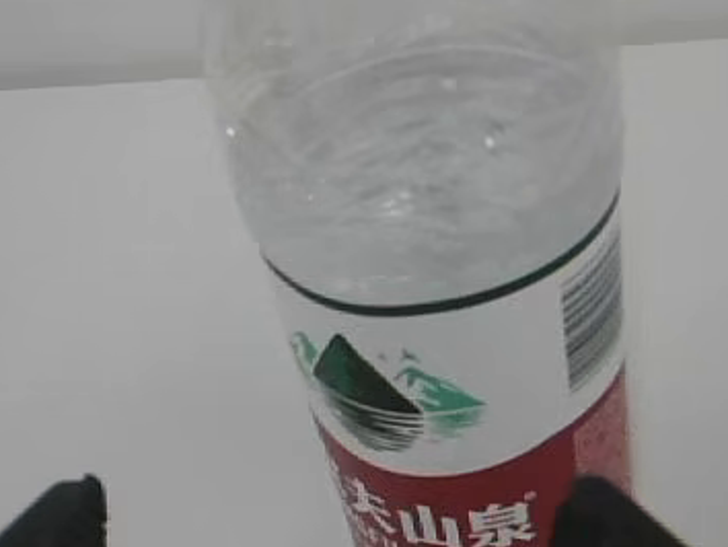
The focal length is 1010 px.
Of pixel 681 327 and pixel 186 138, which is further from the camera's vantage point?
pixel 186 138

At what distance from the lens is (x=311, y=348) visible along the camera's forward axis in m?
0.157

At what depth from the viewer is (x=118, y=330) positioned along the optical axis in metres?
0.338

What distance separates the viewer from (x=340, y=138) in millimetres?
136

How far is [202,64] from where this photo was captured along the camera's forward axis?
491mm

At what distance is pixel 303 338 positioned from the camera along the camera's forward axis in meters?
0.158

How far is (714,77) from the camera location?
38.8 cm

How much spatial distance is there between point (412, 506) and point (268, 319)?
0.164 metres

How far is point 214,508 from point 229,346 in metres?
0.064

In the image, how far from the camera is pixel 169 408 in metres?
0.304

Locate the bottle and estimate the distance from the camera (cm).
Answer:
(439,321), 14.2 cm

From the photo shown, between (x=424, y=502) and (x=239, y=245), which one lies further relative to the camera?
(x=239, y=245)

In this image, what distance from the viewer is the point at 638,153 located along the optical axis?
14.17 inches

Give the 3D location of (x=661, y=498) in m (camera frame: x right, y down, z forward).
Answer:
(0.073, 0.055, 0.249)

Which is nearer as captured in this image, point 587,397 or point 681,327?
point 587,397

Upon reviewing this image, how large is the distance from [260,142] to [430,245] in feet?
0.091

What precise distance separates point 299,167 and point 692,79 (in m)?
0.291

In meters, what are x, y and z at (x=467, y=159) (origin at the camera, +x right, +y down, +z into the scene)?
(0.014, -0.015, 0.135)
